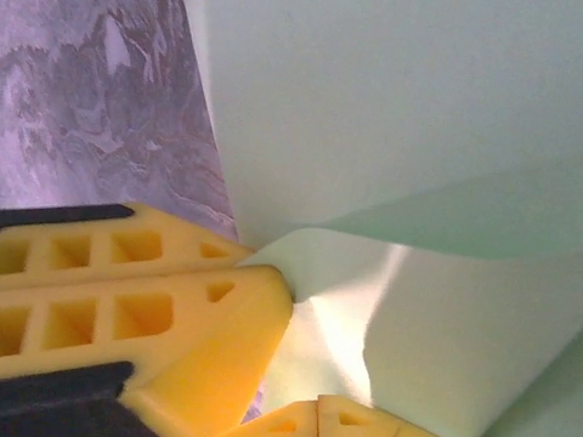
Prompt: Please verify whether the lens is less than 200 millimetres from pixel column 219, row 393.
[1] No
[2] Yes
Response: [2] Yes

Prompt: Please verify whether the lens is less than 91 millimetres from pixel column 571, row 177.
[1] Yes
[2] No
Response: [1] Yes

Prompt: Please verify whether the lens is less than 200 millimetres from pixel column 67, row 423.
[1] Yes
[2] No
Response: [1] Yes

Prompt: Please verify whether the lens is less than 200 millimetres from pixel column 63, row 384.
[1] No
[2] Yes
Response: [2] Yes

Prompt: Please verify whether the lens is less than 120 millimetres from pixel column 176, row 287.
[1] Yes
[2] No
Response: [1] Yes

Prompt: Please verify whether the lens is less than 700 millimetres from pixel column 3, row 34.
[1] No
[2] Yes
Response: [2] Yes

